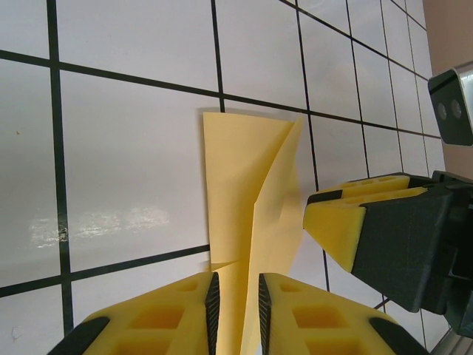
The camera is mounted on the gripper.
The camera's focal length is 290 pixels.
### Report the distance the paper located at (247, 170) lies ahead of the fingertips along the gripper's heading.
approximately 122 mm

